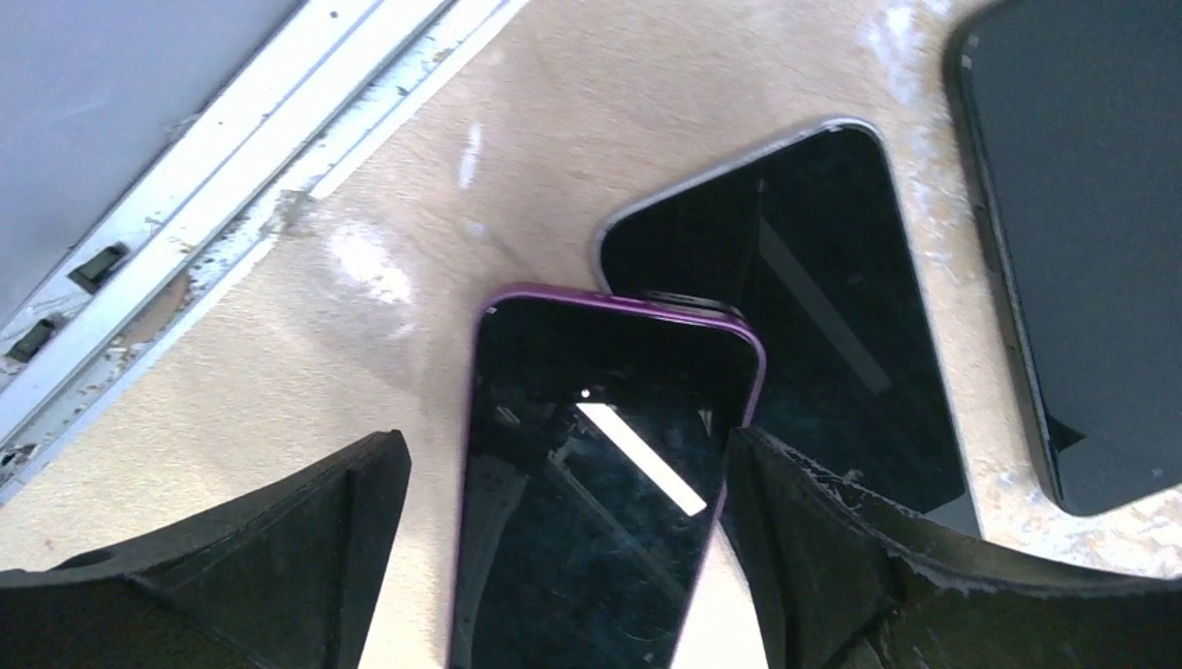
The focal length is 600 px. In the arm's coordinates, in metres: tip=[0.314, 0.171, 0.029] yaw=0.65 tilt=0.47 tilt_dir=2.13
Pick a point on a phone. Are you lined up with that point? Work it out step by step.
Phone: at (618, 379)
Where the gripper would land: (568, 414)
Offset right in the image ≈ 0.013 m
Offset up in the image ≈ 0.013 m
Image right, in the arm's axes = (cos(yaw), sin(yaw)) = (cos(0.65), sin(0.65)) = (0.796, 0.605)
Image up, in the arm's axes = (-sin(yaw), cos(yaw)) = (-0.605, 0.796)
Move = offset right × image right + offset up × image up = 0.013 × (0.796, 0.605) + 0.013 × (-0.605, 0.796) = (0.002, 0.018) m
New position = tip + move = (0.314, 0.171) + (0.002, 0.018) = (0.316, 0.189) m
Length of the move = √(0.002² + 0.018²) = 0.018 m
Lined up (within 0.02 m)? 0.018 < 0.02, so yes
